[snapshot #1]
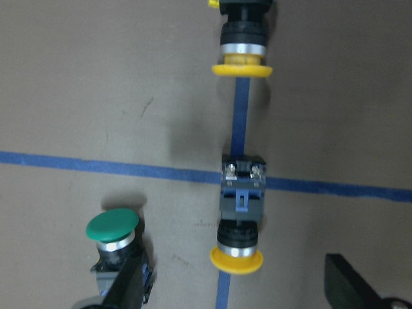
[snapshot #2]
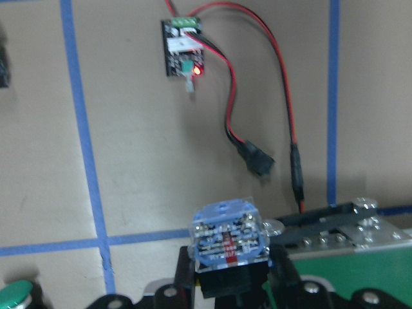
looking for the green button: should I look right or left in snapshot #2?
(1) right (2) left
2
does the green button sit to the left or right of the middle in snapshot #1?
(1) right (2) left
2
